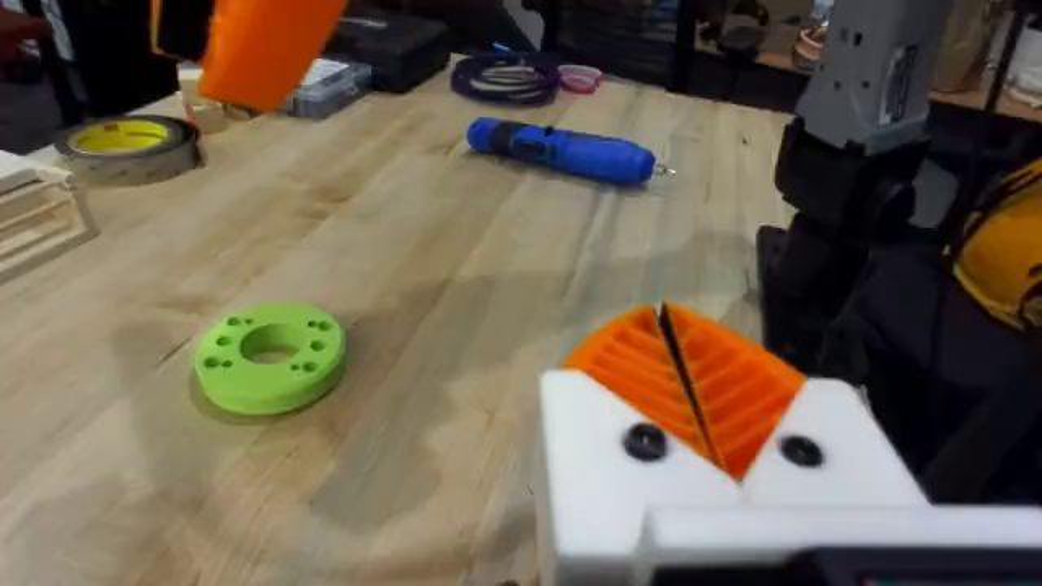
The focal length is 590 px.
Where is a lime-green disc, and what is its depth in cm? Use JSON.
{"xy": [269, 355], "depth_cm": 38.7}
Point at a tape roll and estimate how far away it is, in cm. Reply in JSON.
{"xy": [124, 148], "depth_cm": 57.0}
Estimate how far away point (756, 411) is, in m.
0.154
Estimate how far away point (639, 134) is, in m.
0.757
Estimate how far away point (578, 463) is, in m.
0.130
